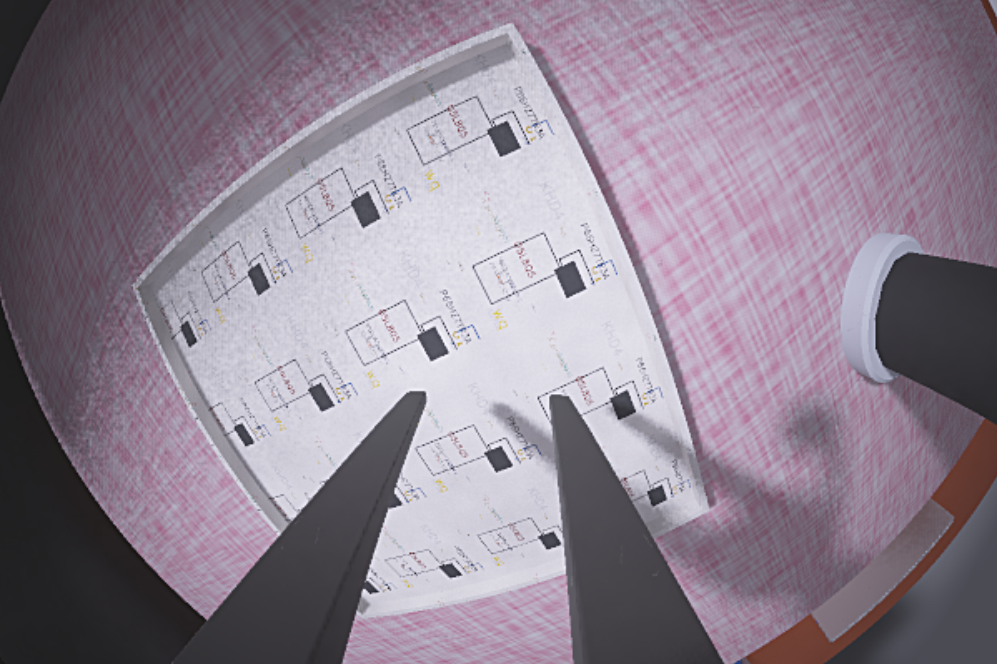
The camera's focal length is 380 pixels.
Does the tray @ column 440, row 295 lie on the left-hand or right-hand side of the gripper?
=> left
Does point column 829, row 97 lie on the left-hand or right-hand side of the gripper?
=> right
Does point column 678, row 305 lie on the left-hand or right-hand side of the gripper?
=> right
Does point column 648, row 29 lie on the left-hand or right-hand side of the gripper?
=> right
